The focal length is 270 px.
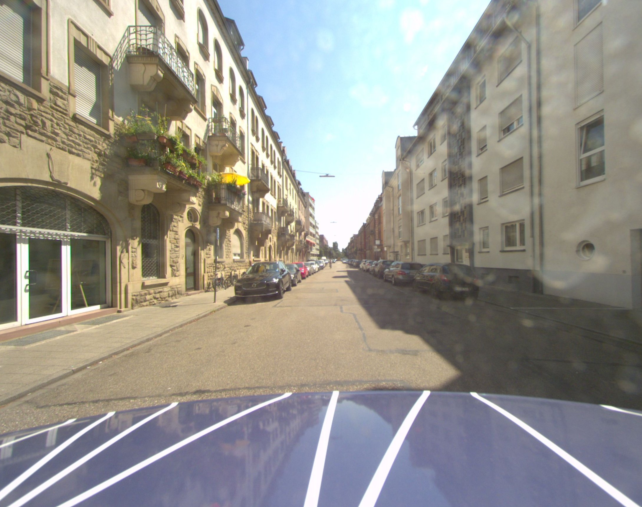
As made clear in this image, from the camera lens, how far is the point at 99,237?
8410 millimetres

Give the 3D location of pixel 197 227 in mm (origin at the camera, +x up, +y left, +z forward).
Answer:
(1232, 5906, 13337)

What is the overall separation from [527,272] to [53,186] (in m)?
16.1

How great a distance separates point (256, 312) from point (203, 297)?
464cm

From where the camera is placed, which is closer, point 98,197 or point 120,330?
point 120,330

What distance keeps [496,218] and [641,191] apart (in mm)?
6572

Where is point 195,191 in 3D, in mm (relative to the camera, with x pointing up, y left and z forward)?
(2458, 4964, 11022)

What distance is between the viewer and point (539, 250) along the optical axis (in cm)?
1056

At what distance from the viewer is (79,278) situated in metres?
8.24

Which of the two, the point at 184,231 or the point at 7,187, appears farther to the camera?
the point at 184,231

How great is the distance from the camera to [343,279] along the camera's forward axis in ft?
71.2

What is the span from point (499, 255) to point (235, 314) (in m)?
12.8

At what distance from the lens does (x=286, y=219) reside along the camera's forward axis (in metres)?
38.6

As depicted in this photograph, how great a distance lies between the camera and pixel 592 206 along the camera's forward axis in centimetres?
827

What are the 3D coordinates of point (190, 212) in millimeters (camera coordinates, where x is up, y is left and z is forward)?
(1909, 6120, 13062)

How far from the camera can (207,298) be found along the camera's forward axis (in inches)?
490

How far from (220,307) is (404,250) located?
25268mm

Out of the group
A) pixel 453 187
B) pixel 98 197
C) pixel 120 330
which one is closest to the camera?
pixel 120 330

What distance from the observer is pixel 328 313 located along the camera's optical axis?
332 inches

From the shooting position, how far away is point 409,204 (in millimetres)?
28728

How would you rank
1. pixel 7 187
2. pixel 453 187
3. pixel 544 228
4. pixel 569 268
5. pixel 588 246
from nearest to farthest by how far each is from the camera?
pixel 7 187, pixel 588 246, pixel 569 268, pixel 544 228, pixel 453 187

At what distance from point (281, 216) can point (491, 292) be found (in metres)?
27.4

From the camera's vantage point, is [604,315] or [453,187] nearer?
[604,315]
